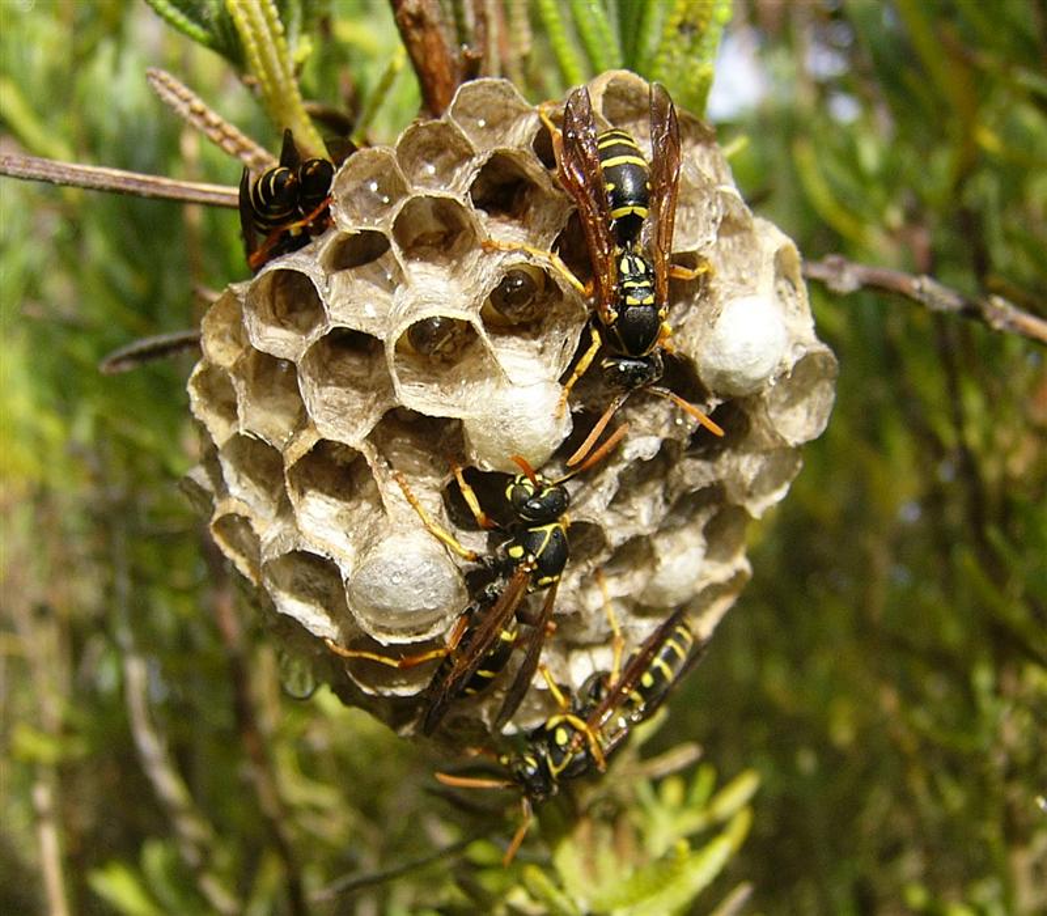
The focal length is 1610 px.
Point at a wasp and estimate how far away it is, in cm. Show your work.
Pixel: (622, 247)
Edge pixels: (580, 459), (585, 88)
Size in pixels = sqrt((585 - 580)^2 + (459 - 88)^2) = 371 px
True size ≈ 2.1 cm
Distance from the camera = focal length * true size / size in pixels = 1610 * 2.1 / 371 = 9.1 cm
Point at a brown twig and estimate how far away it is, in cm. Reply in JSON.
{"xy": [208, 121], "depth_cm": 9.6}
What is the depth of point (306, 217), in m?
0.092
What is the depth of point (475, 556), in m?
0.096
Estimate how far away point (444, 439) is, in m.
0.096
